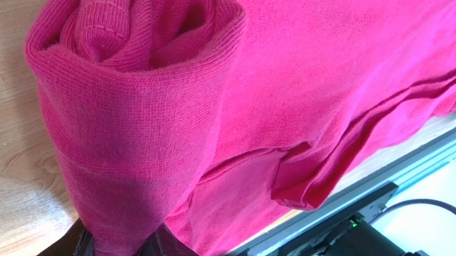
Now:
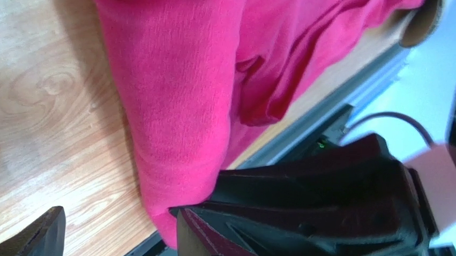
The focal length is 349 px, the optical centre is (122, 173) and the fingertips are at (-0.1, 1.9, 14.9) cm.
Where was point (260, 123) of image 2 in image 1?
[290, 205]
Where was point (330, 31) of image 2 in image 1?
[391, 118]
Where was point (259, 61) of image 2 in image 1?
[304, 145]
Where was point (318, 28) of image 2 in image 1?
[378, 112]
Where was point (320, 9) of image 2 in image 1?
[384, 93]
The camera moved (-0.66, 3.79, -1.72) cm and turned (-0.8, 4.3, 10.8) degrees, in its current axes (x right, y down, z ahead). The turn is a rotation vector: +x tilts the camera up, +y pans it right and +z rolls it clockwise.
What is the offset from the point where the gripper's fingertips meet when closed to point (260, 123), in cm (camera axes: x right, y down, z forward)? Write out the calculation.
Same point in image 1: (290, 205)
Lens distortion: small
With the camera's turn undone = (290, 205) rotated by (0.8, -4.3, -10.8) degrees = (261, 171)
Shift in y = 171 - 123 = 48 px
Pixels from centre = 171 - 173 = -2 px
Depth = (focal length * move down - pixels from centre * move ahead) / shift = (349 * 3.79 - (-2) * (-1.72)) / 48 = (1322.71 - 3.44) / 48 = 1319.27 / 48 = 27.5 cm
Right of the camera = (x - centre x) * depth / focal length = (260 - 122) * 27.5 / 349 = 10.9 cm
Down from the camera = (y - centre y) * depth / focal length = (123 - 173) * 27.5 / 349 = -3.9 cm
From the fingertips = (right, down, depth) - fingertips = (10.9, -3.9, 27.5) - (-0.1, 1.9, 14.9) = (11.0, -5.8, 12.6) cm
Is that point where the fingertips would close? no
